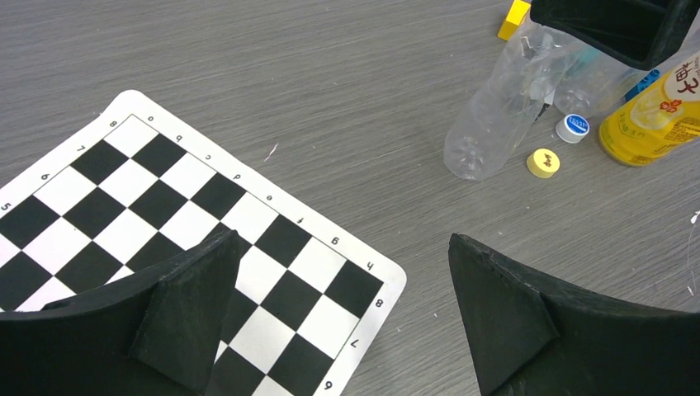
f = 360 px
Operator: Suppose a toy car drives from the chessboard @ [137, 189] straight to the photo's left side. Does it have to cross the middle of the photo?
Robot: No
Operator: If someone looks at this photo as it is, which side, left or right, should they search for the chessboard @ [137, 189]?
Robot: Left
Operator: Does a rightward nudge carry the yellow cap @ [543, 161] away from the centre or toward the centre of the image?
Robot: Away from the centre
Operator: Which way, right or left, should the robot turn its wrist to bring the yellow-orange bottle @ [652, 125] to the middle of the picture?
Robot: Right
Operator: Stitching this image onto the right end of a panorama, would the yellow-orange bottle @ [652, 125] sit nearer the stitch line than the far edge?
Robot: No
